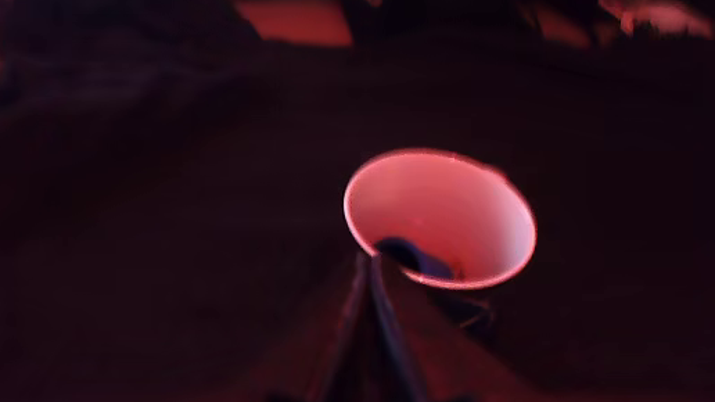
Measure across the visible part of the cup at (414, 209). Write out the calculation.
Real span ~ 8.1 cm
Opposite edges: (348, 185), (533, 254)
Span in pixels = sqrt((533 - 348)**2 + (254 - 185)**2) = 197 px
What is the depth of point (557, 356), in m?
0.303
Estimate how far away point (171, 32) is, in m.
0.487
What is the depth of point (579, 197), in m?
0.401
